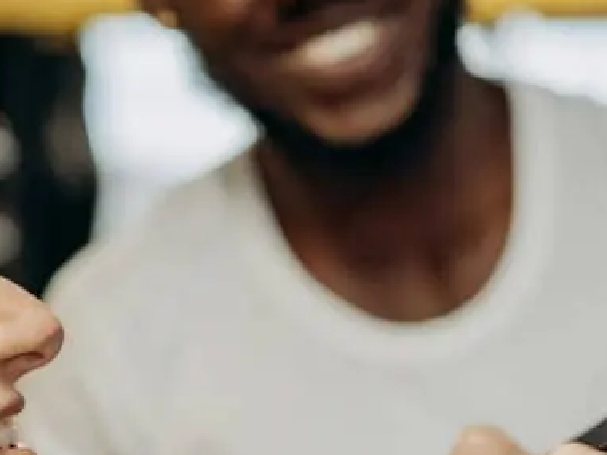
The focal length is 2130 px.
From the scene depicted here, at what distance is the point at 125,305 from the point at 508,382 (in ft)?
0.62

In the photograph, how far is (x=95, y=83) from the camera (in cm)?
104

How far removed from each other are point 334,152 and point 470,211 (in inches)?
2.7

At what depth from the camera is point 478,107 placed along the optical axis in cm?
100

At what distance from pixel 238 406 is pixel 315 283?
2.7 inches

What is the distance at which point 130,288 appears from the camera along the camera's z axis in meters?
1.02

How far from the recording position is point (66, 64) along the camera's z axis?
104 centimetres

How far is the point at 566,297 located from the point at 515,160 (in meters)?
0.07

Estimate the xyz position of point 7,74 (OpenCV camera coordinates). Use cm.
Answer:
(-15, -8, 105)

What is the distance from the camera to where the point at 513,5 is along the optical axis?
39.7 inches

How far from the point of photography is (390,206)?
0.98m

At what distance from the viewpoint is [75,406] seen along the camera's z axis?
3.27 ft

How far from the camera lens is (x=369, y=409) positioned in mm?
970

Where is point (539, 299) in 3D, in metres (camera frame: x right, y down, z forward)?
(0.11, 0.03, 0.97)

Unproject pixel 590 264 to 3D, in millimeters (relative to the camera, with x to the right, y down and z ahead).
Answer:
(130, 17, 972)

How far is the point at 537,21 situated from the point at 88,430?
29 cm

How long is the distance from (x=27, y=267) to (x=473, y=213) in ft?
0.74

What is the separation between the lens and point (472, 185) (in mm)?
991
